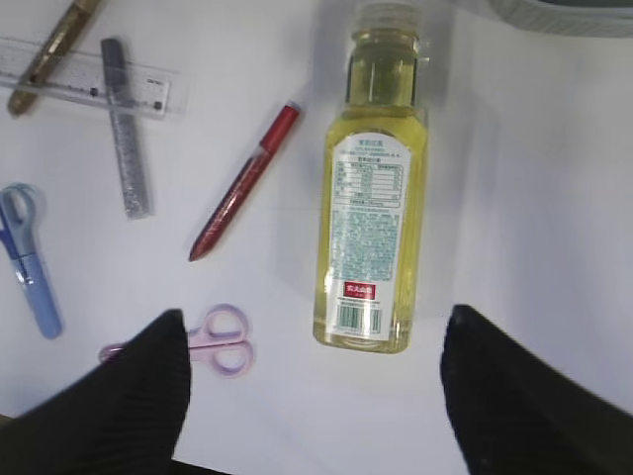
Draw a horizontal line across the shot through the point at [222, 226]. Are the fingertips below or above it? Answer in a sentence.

In the shot, the fingertips are below the point at [222, 226].

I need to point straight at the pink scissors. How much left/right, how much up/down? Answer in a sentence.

Correction is 2.9 inches to the left and 6.5 inches down.

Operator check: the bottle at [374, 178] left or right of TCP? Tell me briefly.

My answer: right.

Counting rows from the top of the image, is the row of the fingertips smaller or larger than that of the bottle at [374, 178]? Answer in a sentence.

The row number is larger for the fingertips.

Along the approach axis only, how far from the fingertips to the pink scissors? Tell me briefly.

Looks like 7.7 inches.

